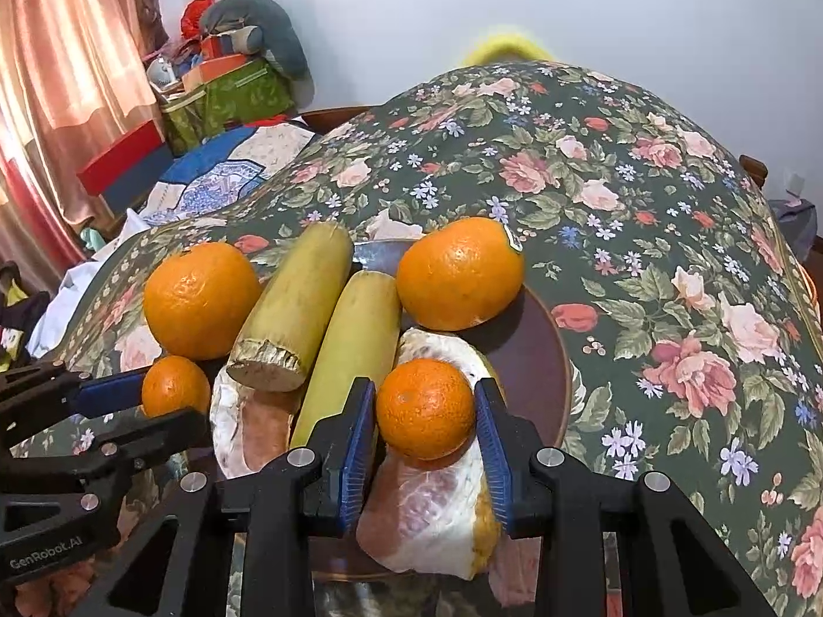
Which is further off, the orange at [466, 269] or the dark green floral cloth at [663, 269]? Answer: dark green floral cloth
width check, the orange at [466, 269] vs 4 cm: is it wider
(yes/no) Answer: yes
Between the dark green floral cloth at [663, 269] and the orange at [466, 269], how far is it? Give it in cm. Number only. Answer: 16
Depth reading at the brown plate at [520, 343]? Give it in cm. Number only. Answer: 17
